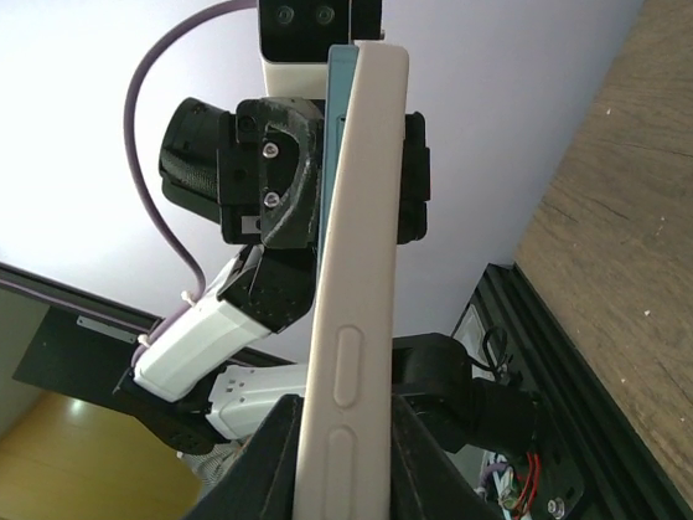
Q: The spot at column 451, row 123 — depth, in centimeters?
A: around 65.6 cm
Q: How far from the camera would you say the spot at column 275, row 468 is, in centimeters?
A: around 6.5 cm
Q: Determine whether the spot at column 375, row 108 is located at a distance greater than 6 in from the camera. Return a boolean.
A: false
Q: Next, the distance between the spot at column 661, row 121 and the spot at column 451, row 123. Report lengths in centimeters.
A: around 26.9 cm
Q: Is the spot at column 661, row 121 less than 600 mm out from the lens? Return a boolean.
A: true
